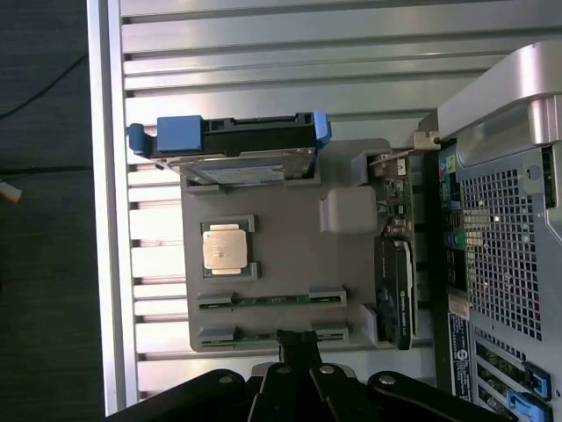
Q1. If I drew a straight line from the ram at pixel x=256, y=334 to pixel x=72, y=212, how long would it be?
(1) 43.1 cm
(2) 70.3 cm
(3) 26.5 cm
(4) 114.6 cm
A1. (4) 114.6 cm

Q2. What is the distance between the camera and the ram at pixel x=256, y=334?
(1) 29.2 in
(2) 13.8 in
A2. (2) 13.8 in

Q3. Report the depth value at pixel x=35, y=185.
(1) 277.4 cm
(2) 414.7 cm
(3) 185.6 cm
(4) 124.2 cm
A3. (4) 124.2 cm

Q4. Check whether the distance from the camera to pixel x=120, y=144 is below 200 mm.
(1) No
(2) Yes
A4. (1) No

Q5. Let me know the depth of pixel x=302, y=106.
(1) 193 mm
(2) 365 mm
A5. (2) 365 mm

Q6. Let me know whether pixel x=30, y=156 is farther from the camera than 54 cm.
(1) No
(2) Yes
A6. (2) Yes

